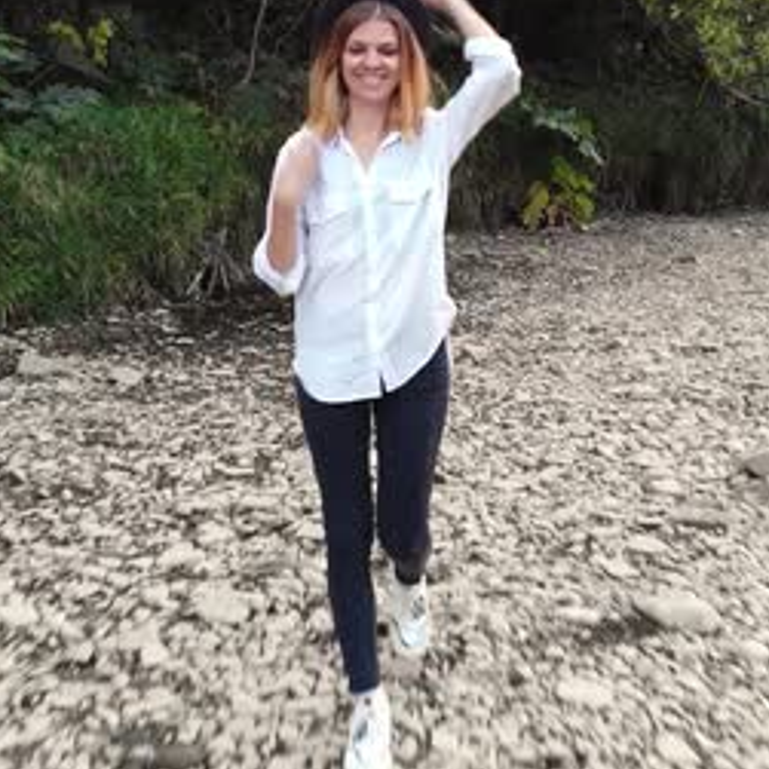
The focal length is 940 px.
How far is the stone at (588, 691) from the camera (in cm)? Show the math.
Endpoints: (556, 686), (614, 698)
Actual size ≈ 18.3 cm
Size in pixels = √((614 − 556)² + (698 − 686)²) = 59 px
Distance from the camera = focal length × actual size / size in pixels = 940 × 18.3 / 59 = 291.6 cm
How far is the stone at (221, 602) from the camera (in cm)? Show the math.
Endpoints: (191, 603), (250, 607)
Actual size ≈ 21.3 cm
Size in pixels = √((250 − 191)² + (607 − 603)²) = 59 px
Distance from the camera = focal length × actual size / size in pixels = 940 × 21.3 / 59 = 339.4 cm
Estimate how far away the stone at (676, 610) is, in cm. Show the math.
Endpoints: (634, 606), (718, 613)
Actual size ≈ 29.3 cm
Size in pixels = √((718 − 634)² + (613 − 606)²) = 84 px
Distance from the camera = focal length × actual size / size in pixels = 940 × 29.3 / 84 = 327.9 cm
